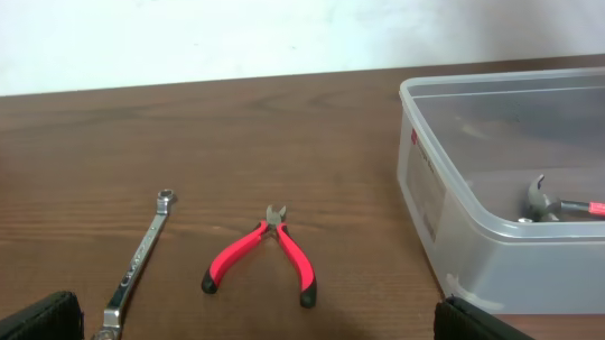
In the left-right direction, the container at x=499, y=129 is displaced from the claw by twenty-three centimetres right.
Looking down the gripper's axis, the fingertips are behind the container by twenty-six centimetres.
Measured against the claw, the hammer lies right.
Lining my fingers up with the pliers takes a sideways move of one centimetre right.
Along the tool axis, the pliers sit beyond the tool tip by twenty-one centimetres.
To be level with the hammer, the gripper must still advance twenty centimetres.
